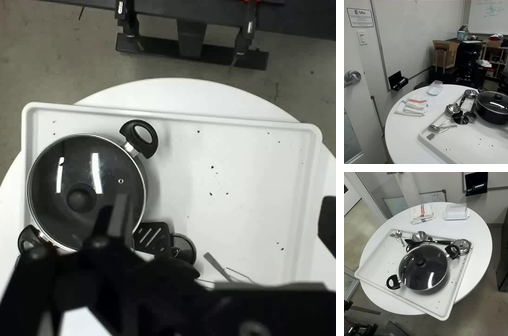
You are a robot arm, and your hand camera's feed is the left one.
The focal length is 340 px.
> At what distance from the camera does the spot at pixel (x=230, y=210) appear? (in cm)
76.1
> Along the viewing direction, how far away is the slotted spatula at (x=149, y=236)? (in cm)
74.7
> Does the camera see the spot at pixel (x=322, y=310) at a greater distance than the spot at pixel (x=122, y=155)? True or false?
false
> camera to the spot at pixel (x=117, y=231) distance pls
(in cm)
12.4
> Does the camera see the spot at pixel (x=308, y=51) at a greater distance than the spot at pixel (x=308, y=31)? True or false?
true
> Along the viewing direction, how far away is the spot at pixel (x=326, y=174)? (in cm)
74.3
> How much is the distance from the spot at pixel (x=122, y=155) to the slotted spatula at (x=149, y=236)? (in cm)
18.8
